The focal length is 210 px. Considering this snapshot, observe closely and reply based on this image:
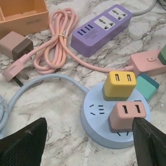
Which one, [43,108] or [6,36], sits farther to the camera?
[6,36]

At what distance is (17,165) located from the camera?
9.5cm

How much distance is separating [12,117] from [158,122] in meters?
0.239

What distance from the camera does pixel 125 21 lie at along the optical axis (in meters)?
0.450

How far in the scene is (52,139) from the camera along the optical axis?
0.304 metres

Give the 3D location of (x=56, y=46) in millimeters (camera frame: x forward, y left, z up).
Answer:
(399, 48, 67)

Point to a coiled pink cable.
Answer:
(55, 36)

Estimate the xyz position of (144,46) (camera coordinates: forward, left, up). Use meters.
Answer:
(0.453, -0.138, 0.081)

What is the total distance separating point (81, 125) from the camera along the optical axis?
323mm

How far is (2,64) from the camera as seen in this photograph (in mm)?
369

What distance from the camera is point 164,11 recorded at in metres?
0.546

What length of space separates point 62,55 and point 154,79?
18.5cm

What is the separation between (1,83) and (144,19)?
0.367 metres

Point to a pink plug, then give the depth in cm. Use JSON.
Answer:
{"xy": [128, 115], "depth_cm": 25.9}

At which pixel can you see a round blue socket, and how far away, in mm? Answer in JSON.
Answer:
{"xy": [98, 134], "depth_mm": 288}

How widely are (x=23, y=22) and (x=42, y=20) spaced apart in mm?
37

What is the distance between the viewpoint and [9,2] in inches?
16.36

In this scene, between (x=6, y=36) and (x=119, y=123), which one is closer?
(x=119, y=123)

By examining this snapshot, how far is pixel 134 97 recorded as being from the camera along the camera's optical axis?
33.4 centimetres

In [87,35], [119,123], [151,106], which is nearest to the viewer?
[119,123]
